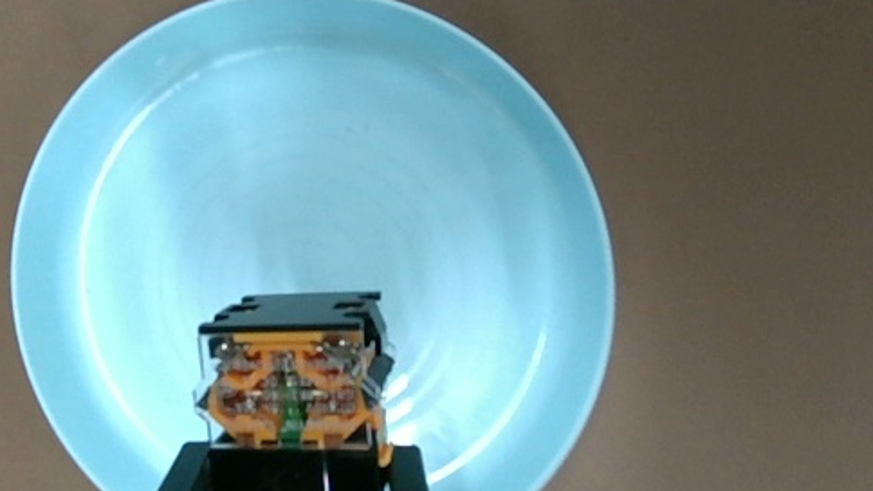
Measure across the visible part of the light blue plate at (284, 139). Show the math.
True size ≈ 18.3 cm
Opposite edges: (15, 238), (610, 265)
Size in the image = √((610 − 15)² + (265 − 238)²) = 596 px
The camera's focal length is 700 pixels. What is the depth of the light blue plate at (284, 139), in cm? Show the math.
Depth = focal length × true size ÷ size in the image = 700 × 18.3 ÷ 596 = 21.5 cm
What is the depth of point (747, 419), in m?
0.224
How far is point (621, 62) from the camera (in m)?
0.214
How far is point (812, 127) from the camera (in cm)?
21.0
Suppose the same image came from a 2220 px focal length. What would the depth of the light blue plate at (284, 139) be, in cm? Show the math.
Depth = focal length × true size ÷ size in the image = 2220 × 18.3 ÷ 596 = 68.2 cm
